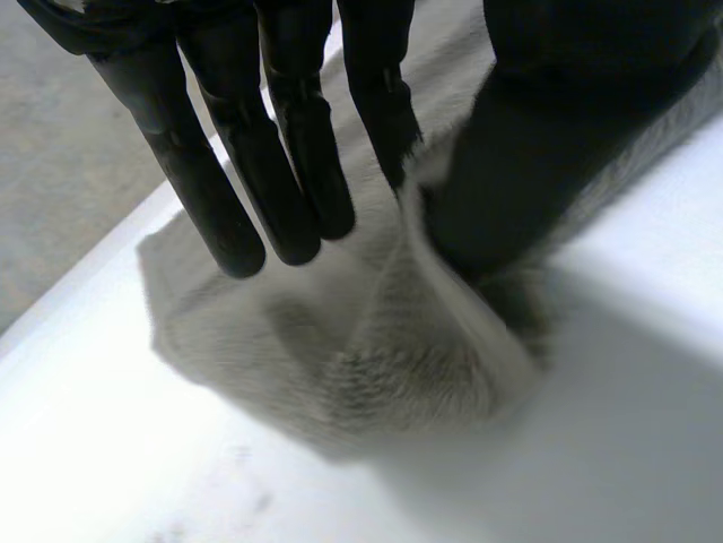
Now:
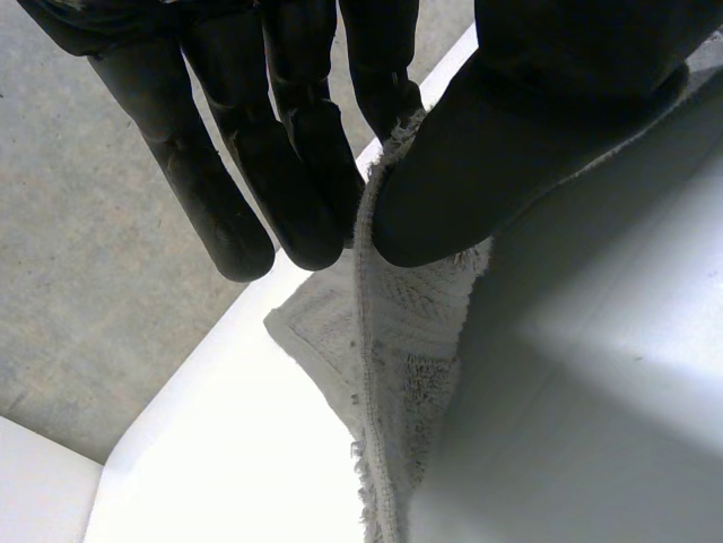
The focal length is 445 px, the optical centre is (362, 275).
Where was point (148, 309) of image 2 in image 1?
[42, 197]
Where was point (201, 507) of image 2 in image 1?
[59, 388]
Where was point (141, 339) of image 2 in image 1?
[34, 229]
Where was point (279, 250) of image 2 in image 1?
hidden
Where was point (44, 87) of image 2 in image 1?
out of view
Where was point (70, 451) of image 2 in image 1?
out of view
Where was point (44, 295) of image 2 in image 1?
out of view
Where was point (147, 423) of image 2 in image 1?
[34, 315]
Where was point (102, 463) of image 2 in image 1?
out of view
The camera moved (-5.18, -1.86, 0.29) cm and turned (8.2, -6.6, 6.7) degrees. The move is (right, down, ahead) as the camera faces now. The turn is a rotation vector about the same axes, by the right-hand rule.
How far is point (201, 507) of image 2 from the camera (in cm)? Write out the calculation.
In image 1: (59, 388)
Lens distortion: small
Without the rotation = (59, 388) rotated by (-8.2, 6.6, -6.7) degrees = (134, 480)
Disparity in x = 134 - 201 = -67 px
Pixels from centre = 134 - 362 = -228 px
Depth = (focal length · move right - pixels from centre · move ahead) / disparity = (445 · (-5.18) - (-228) · 0.29) / (-67) = (-2305.1 - (-66.12)) / (-67) = -2238.98 / (-67) = 33.4 cm
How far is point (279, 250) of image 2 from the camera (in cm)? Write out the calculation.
In image 1: hidden, so can't triangulate
Depth by eye ≈ 65.9 cm
